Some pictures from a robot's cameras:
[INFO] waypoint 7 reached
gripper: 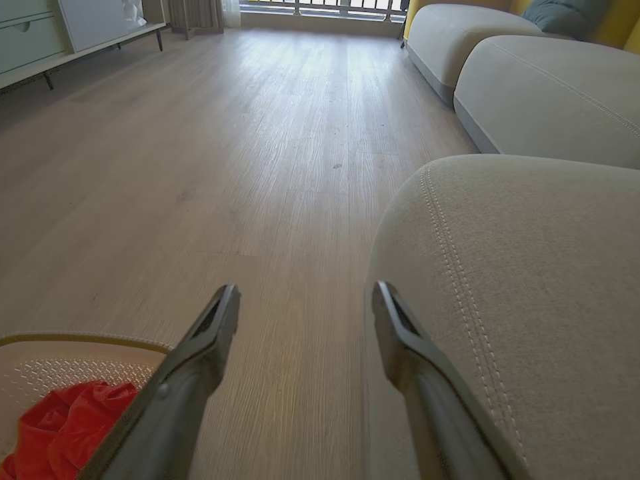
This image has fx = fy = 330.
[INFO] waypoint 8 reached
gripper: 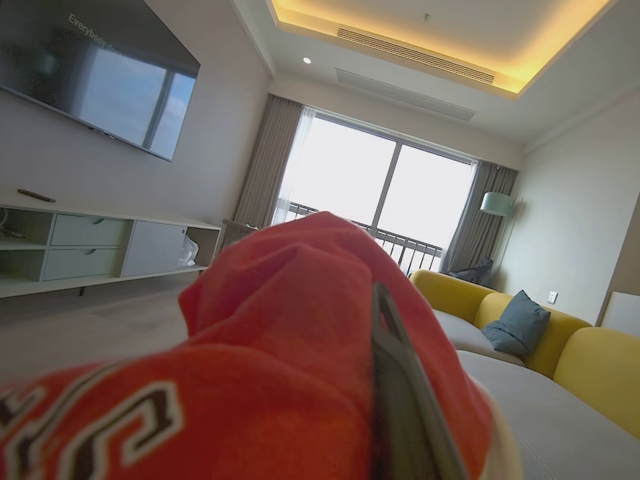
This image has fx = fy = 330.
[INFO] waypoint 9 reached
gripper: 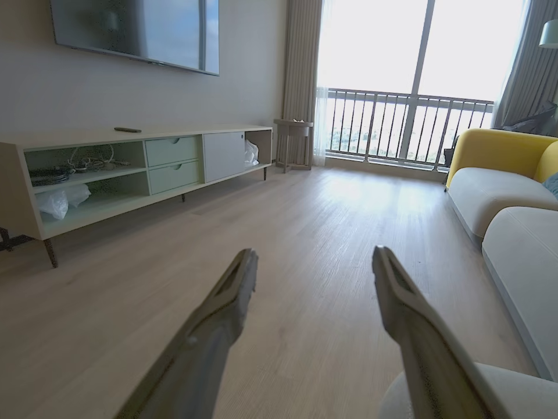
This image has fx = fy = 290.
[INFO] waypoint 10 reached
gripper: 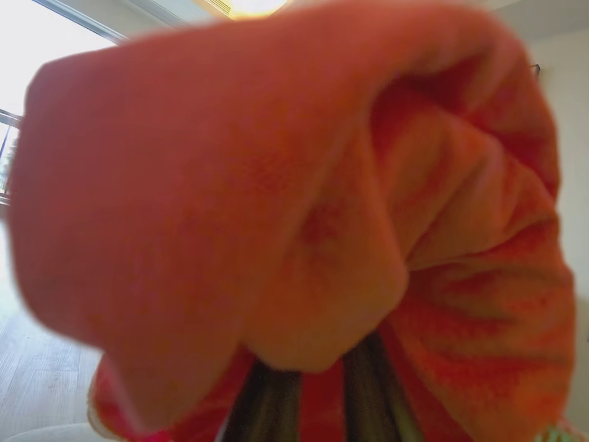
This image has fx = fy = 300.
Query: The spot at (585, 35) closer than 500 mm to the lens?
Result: No
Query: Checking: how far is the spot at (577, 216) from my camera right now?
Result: 1117 mm
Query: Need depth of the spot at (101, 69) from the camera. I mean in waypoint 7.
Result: 1791 mm
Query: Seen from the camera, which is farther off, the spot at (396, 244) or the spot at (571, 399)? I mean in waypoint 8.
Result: The spot at (396, 244)
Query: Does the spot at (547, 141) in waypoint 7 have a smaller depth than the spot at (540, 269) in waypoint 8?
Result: Yes
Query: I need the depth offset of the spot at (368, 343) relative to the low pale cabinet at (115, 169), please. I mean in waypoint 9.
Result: -556 mm
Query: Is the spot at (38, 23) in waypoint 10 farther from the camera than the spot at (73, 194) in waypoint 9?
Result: Yes
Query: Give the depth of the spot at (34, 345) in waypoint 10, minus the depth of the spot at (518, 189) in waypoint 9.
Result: -248 mm
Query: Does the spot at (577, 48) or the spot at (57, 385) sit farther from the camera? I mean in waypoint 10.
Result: The spot at (577, 48)
